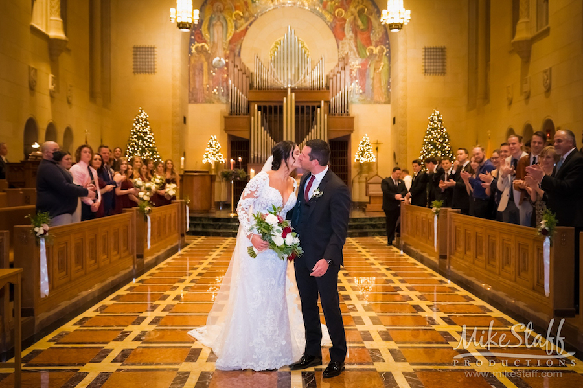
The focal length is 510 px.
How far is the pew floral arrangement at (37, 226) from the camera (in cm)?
494.1
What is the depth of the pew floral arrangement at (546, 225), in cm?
486.7
